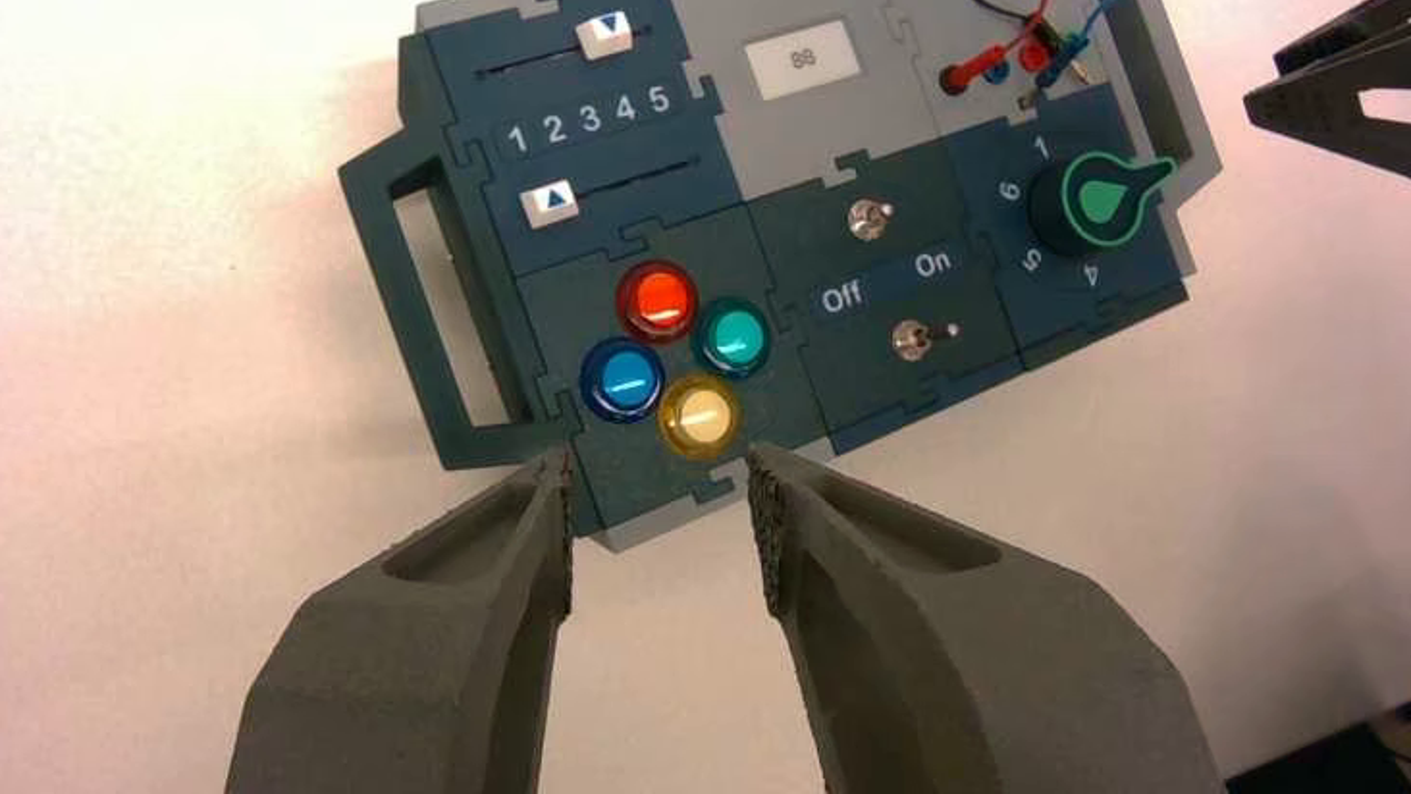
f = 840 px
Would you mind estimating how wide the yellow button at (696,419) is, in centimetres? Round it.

3

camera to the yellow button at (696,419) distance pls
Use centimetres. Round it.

32

